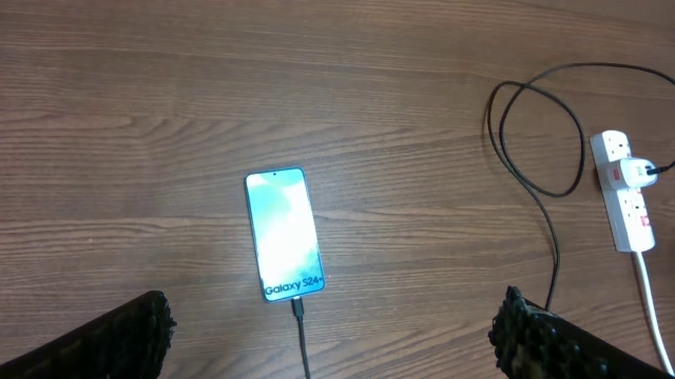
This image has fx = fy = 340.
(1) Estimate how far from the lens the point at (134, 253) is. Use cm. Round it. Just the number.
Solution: 38
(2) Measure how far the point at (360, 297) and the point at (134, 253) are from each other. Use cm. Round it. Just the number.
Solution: 27
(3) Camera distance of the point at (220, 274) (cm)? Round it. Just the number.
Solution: 40
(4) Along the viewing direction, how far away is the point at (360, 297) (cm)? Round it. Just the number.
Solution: 44
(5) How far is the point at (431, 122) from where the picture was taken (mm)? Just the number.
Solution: 524
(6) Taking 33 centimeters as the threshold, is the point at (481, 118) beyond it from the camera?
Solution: yes
